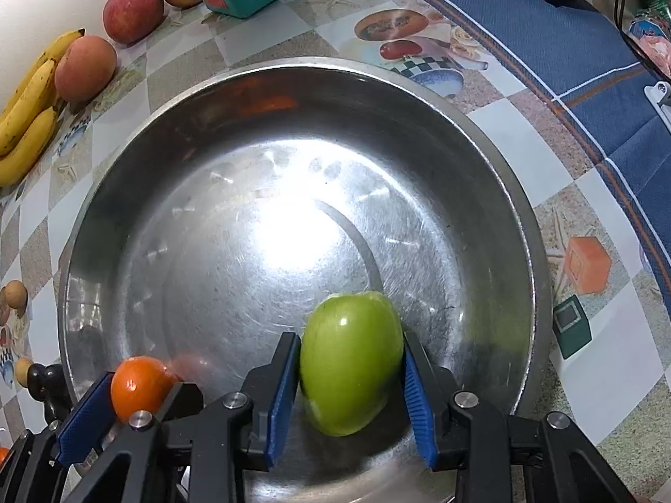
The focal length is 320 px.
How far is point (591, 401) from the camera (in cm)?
10.7
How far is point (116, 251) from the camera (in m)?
0.149
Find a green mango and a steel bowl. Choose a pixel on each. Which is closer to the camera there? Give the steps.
Green mango: at (352, 337), depth ≈ 9.7 cm
Steel bowl: at (280, 185), depth ≈ 15.3 cm
Compare the depths: 9.7 < 15.3
Closer to the camera: green mango
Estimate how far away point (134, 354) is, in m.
0.142
